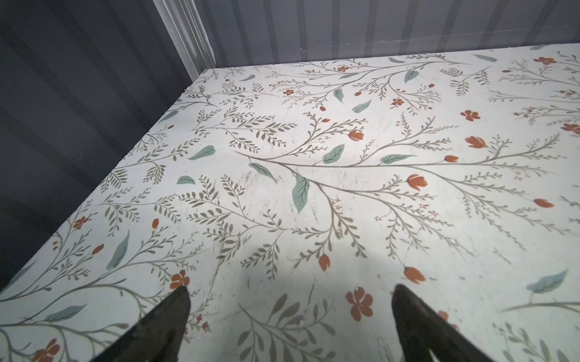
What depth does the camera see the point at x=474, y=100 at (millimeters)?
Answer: 222
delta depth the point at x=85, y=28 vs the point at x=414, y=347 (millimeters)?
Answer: 164
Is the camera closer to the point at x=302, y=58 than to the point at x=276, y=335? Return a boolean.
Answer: False
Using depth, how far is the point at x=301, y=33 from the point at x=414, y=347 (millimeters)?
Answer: 415
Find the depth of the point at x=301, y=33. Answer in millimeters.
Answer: 359
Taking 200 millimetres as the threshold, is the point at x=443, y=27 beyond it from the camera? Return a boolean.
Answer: True
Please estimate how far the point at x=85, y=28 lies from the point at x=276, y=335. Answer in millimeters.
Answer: 372
